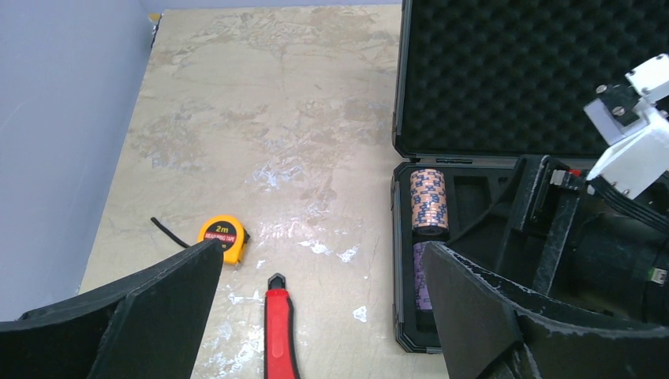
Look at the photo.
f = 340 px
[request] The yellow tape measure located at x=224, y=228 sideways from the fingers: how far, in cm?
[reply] Left: 13.2 cm
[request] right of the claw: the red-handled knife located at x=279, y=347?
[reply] No
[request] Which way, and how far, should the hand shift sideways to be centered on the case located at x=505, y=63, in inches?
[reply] Right: 7.8 in
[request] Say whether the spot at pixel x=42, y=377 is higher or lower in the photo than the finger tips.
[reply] Lower
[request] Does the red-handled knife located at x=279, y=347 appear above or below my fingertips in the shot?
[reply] Below
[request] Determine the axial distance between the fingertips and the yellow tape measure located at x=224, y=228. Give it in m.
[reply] 0.162 m
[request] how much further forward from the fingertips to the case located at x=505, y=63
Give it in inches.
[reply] 11.3 in
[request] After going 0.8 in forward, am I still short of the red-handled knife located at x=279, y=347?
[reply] Yes
